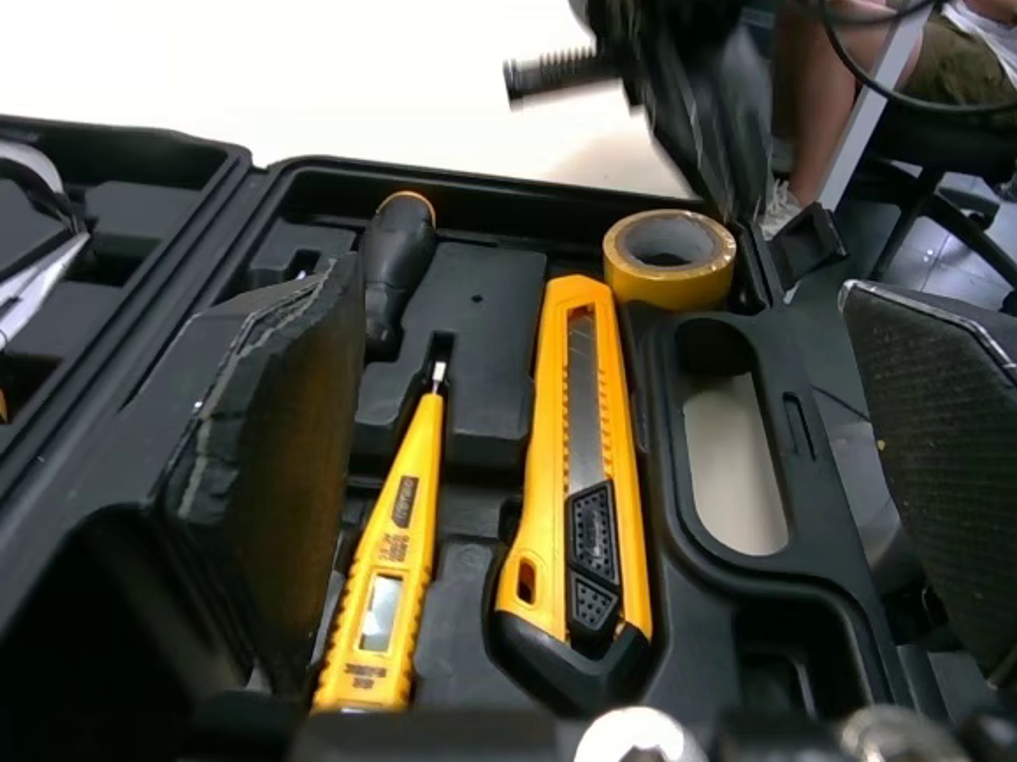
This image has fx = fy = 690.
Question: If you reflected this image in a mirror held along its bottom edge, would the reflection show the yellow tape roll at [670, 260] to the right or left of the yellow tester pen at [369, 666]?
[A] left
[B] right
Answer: B

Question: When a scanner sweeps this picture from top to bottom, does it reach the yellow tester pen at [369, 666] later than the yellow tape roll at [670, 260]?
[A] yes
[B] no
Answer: A

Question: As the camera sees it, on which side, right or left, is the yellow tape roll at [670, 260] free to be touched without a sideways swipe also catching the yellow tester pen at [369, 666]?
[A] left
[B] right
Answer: B

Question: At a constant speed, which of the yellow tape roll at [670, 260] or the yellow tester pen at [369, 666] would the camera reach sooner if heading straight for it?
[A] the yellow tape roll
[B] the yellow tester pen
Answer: B

